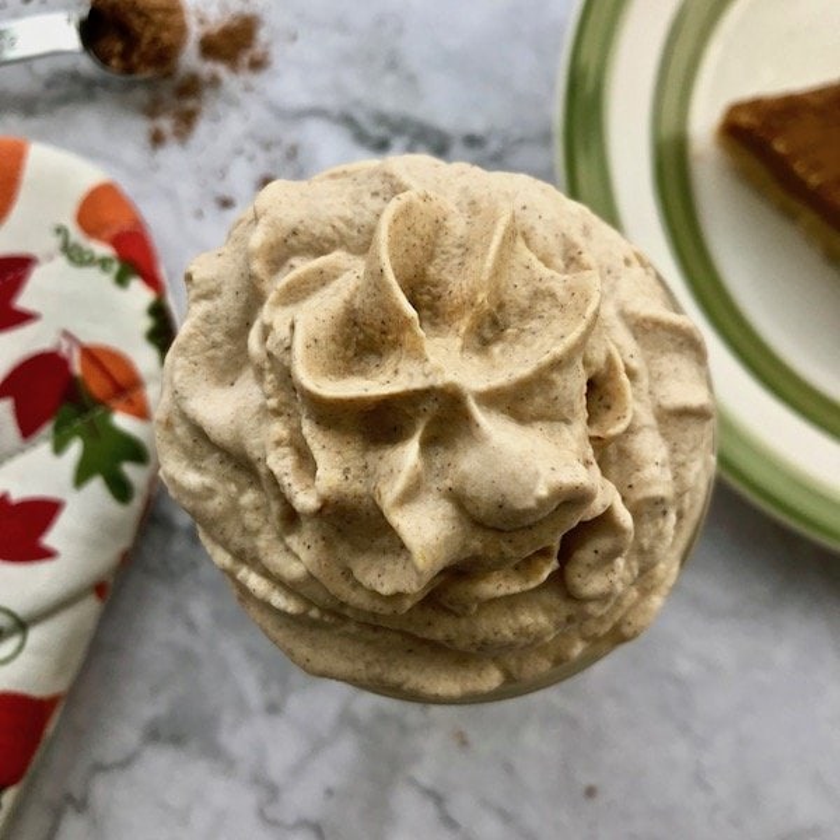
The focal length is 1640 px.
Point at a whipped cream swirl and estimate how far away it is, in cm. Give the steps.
Pixel: (436, 429)
Opposite edges: (200, 256), (662, 597)
Size in the image = √((662 − 200)² + (597 − 256)²) = 574 px
Actual size ≈ 9.2 cm
Depth = focal length × actual size ÷ size in the image = 1640 × 9.2 ÷ 574 = 26.3 cm
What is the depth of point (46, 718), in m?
0.33
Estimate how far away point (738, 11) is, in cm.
35.5
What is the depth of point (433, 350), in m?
0.26
